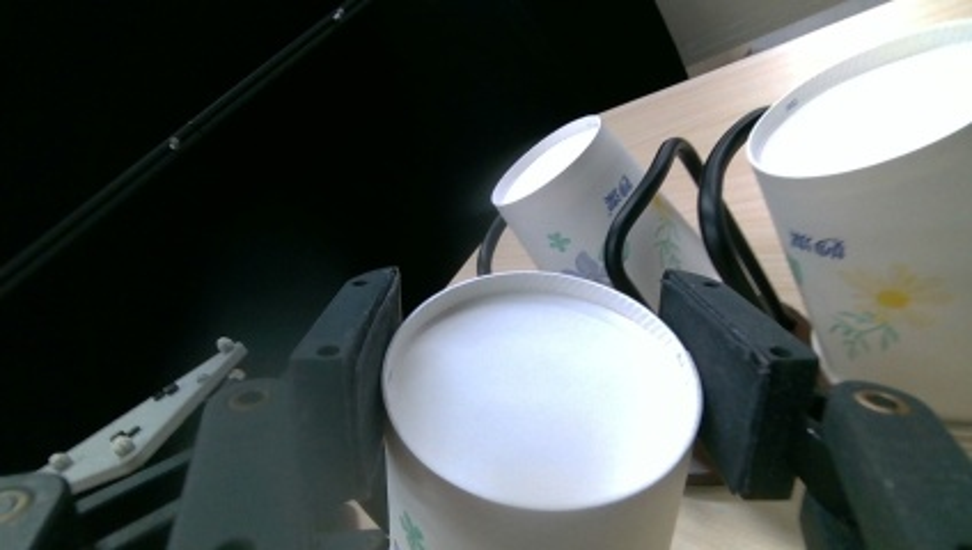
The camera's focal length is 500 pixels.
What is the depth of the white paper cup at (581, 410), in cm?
8.0
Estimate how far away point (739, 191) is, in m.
0.351
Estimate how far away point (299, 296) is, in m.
1.199
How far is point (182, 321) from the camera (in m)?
1.108
